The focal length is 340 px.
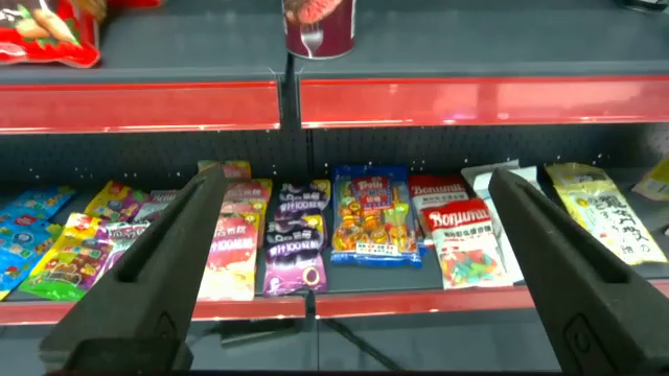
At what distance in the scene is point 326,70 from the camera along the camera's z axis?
0.285 meters

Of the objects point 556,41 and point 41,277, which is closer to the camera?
point 556,41

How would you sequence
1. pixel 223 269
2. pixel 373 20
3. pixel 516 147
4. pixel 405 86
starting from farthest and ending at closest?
pixel 516 147 > pixel 223 269 > pixel 373 20 > pixel 405 86

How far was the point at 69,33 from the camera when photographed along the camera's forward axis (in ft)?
0.952

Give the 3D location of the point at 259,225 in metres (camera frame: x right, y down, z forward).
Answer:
(-0.138, 0.056, 0.661)

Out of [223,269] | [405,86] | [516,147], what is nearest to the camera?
[405,86]

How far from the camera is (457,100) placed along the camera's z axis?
0.289 metres

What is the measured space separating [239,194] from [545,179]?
2.232 ft

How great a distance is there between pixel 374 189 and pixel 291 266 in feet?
0.757

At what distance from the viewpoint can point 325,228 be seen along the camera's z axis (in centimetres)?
66.8

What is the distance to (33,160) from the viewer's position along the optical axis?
0.729 m

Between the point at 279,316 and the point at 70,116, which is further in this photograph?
the point at 279,316

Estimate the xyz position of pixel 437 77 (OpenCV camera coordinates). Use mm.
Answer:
(88, -99, 284)

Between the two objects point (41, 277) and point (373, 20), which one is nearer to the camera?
point (373, 20)

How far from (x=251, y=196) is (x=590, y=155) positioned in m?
0.768

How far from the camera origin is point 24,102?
0.287 meters

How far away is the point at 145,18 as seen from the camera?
37.7 centimetres

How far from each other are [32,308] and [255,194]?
1.427 feet

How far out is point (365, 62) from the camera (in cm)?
29.6

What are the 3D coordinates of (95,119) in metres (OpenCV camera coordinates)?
(-0.202, -0.066, 0.293)

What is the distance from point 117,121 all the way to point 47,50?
86mm

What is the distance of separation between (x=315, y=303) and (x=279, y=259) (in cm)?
10.0

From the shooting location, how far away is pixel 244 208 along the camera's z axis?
676 millimetres
